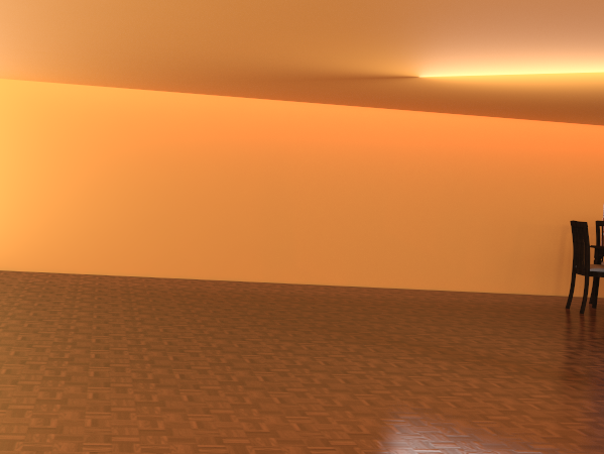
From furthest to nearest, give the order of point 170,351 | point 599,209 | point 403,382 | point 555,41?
point 599,209 → point 170,351 → point 403,382 → point 555,41

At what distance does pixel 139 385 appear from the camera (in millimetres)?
4178

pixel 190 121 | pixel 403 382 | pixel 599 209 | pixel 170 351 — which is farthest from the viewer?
pixel 599 209

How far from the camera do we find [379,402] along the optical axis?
4243 millimetres

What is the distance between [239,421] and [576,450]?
1.36 metres

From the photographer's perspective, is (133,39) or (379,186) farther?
(379,186)

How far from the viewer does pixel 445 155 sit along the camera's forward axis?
892cm

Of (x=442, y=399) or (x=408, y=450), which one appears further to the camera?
(x=442, y=399)

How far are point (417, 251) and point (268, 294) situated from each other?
1.86 metres

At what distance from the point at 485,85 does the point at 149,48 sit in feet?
7.45

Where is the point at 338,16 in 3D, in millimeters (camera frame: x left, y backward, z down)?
(-154, -3788, -893)

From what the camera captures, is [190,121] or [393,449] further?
[190,121]

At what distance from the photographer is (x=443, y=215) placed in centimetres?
895

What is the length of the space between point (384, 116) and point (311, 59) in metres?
3.66

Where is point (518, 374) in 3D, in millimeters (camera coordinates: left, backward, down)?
(-1210, -5131, 825)

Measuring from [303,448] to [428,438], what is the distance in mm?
578

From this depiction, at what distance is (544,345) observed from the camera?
244 inches

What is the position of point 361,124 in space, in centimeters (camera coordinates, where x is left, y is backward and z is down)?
(-57, -871, -100)

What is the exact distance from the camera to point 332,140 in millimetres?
8658

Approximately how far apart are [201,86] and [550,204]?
3977mm

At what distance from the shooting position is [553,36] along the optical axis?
4.00 meters

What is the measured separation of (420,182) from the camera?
8882 mm

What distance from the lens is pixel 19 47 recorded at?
17.8 feet
